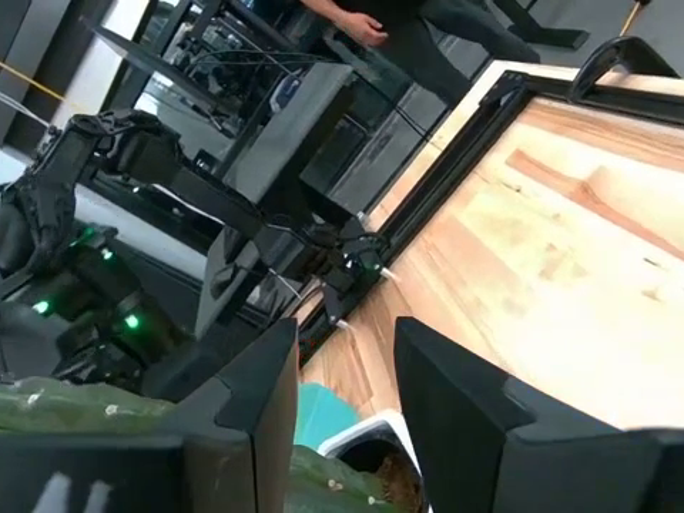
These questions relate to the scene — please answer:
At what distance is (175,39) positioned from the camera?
3.229 metres

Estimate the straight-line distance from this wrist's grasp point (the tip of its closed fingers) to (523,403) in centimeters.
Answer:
4.9

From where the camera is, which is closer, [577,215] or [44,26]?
[577,215]

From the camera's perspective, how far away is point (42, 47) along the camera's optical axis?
3.119 m

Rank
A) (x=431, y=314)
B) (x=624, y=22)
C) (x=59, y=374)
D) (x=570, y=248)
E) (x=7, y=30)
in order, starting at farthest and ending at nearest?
1. (x=7, y=30)
2. (x=624, y=22)
3. (x=431, y=314)
4. (x=570, y=248)
5. (x=59, y=374)

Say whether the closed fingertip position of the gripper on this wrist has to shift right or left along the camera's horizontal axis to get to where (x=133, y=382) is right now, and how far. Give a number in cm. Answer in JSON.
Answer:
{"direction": "left", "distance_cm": 17.1}

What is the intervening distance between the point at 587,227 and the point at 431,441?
0.427 metres

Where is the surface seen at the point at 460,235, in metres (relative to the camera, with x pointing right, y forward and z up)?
(0.150, 0.602, 0.026)

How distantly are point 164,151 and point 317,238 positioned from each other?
0.253m

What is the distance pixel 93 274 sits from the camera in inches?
14.15

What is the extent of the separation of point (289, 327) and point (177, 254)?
141.92 inches

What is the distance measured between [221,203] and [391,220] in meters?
0.270

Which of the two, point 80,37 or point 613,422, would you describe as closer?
point 613,422

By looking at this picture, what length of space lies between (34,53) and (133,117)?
11.332 feet

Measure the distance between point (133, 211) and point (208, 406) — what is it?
366.2 centimetres

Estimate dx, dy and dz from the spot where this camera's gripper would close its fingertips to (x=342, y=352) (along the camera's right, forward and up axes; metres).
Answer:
(-0.002, 0.572, -0.123)

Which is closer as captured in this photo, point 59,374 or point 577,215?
point 59,374

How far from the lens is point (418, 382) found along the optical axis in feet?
0.291

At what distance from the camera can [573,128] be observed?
1.768ft

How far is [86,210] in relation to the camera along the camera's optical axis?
3309 millimetres

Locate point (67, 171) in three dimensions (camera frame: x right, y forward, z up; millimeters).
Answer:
(-244, 391, 75)

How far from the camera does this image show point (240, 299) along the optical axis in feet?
3.910

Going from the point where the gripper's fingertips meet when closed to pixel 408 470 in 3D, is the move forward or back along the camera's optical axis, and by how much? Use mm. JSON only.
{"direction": "forward", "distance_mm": 194}

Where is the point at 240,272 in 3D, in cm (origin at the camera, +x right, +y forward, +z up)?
(-26.2, 116.9, -4.2)

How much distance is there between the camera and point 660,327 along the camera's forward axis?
0.348 metres

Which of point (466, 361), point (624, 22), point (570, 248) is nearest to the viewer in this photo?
point (466, 361)

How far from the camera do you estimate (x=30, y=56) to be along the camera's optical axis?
3.118 metres
